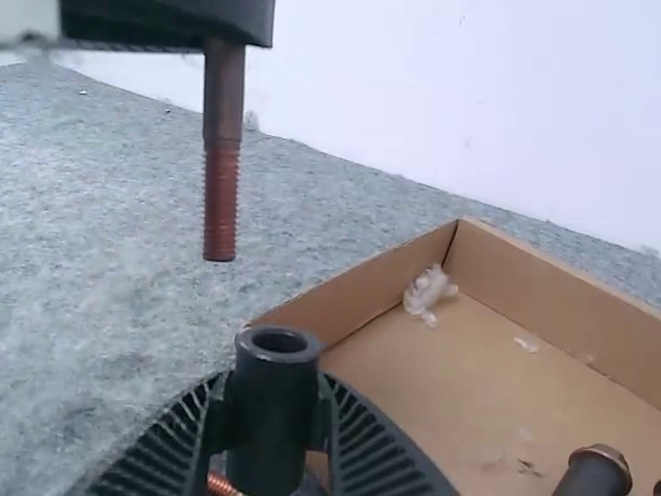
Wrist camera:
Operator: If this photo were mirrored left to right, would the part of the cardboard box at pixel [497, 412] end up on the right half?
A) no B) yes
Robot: A) no
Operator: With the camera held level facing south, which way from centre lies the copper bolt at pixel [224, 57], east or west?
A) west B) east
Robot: B) east
